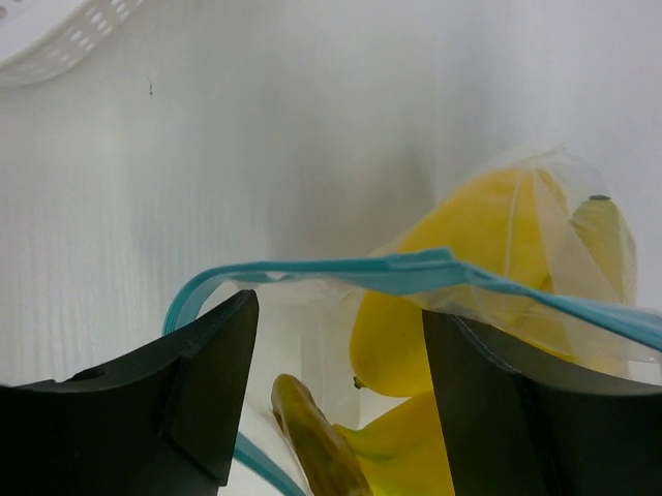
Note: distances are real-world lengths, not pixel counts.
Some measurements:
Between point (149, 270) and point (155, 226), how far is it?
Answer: That's roughly 2.4 centimetres.
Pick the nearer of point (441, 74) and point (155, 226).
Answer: The closer one is point (155, 226).
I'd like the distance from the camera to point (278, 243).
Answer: 23.6 centimetres or so.
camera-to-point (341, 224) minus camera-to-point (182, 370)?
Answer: 16.3 centimetres.
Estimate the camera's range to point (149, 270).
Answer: Its depth is about 21.8 centimetres.
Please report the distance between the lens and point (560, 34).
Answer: Roughly 27.8 centimetres from the viewpoint.
